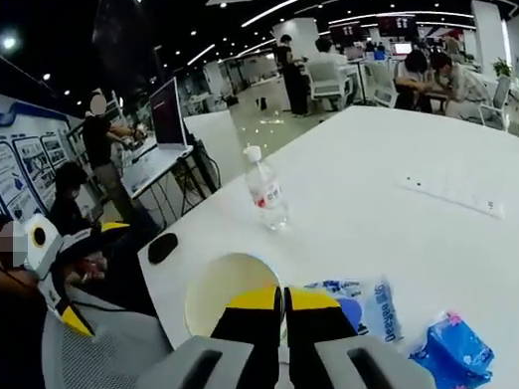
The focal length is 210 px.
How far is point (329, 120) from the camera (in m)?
0.92
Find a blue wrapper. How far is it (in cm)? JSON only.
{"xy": [365, 301], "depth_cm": 26.0}
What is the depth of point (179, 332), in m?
0.28
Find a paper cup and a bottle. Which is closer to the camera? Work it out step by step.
Paper cup: at (233, 275), depth ≈ 14.0 cm
Bottle: at (265, 192), depth ≈ 39.2 cm
Compare the depths: 14.0 < 39.2
Answer: paper cup
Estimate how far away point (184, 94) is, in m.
4.67
